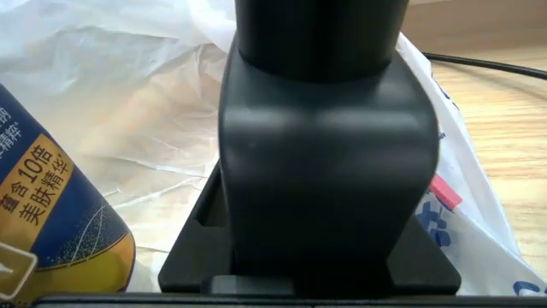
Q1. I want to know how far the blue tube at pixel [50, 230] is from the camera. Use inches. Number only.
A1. 3.2

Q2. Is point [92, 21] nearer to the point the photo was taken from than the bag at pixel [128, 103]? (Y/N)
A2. Y

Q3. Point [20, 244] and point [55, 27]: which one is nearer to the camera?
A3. point [20, 244]

